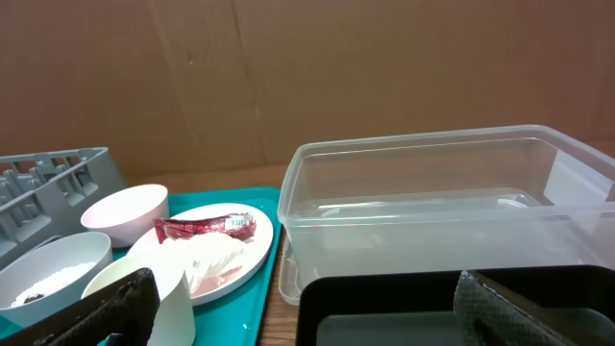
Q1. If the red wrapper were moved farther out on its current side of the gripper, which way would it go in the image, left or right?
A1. Left.

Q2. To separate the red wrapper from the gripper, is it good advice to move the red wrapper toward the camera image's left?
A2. Yes.

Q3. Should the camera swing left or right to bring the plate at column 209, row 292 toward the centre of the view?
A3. Left.

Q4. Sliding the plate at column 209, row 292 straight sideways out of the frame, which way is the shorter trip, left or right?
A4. Left.

